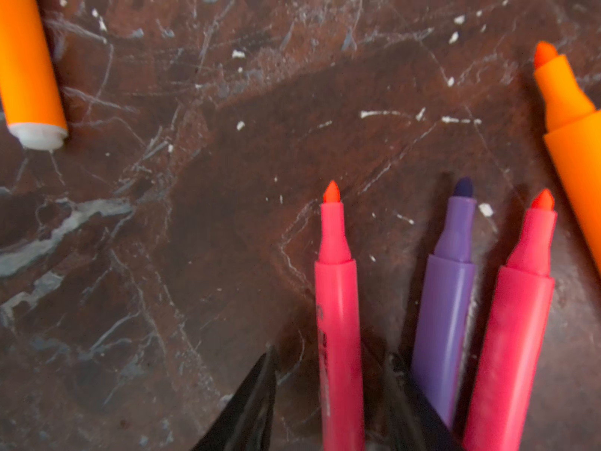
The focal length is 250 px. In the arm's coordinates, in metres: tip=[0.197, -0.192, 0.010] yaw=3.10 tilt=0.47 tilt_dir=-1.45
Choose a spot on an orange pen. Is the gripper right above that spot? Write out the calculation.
Orange pen: pixel (573, 111)
Where the gripper would land: (328, 367)
Gap right in the picture ≈ 0.078 m
Gap up in the picture ≈ 0.083 m
Picture right, in the arm's axes = (cos(yaw), sin(yaw)) = (cos(3.10), sin(3.10)) = (-0.999, 0.042)
Picture up, in the arm's axes = (-sin(yaw), cos(yaw)) = (-0.042, -0.999)
Move = gap right · picture right + gap up · picture up = 0.078 · (-0.999, 0.042) + 0.083 · (-0.042, -0.999) = (-0.081, -0.080) m
Goal = tip + move = (0.197, -0.192) + (-0.081, -0.080) = (0.116, -0.272) m
Distance to move = √((-0.081)² + (-0.080)²) = 0.114 m
Lined up (within 0.02 m)? 0.114 ≥ 0.02, so no
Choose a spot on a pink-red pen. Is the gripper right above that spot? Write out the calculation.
Pink-red pen: pixel (335, 265)
Where the gripper would land: (328, 367)
Gap right in the picture ≈ 0.003 m
Gap up in the picture ≈ 0.038 m
Picture right, in the arm's axes = (cos(yaw), sin(yaw)) = (cos(3.10), sin(3.10)) = (-0.999, 0.042)
Picture up, in the arm's axes = (-sin(yaw), cos(yaw)) = (-0.042, -0.999)
Move = gap right · picture right + gap up · picture up = 0.003 · (-0.999, 0.042) + 0.038 · (-0.042, -0.999) = (-0.005, -0.038) m
Goal = tip + move = (0.197, -0.192) + (-0.005, -0.038) = (0.192, -0.230) m
Distance to move = √((-0.005)² + (-0.038)²) = 0.038 m
Lined up (within 0.02 m)? 0.038 ≥ 0.02, so no
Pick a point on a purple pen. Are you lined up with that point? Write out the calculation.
Purple pen: pixel (450, 268)
Where the gripper would land: (328, 367)
Gap right in the picture ≈ 0.042 m
Gap up in the picture ≈ 0.037 m
Picture right, in the arm's axes = (cos(yaw), sin(yaw)) = (cos(3.10), sin(3.10)) = (-0.999, 0.042)
Picture up, in the arm's axes = (-sin(yaw), cos(yaw)) = (-0.042, -0.999)
Move = gap right · picture right + gap up · picture up = 0.042 · (-0.999, 0.042) + 0.037 · (-0.042, -0.999) = (-0.044, -0.035) m
Goal = tip + move = (0.197, -0.192) + (-0.044, -0.035) = (0.153, -0.227) m
Distance to move = √((-0.044)² + (-0.035)²) = 0.056 m
Lined up (within 0.02 m)? 0.056 ≥ 0.02, so no
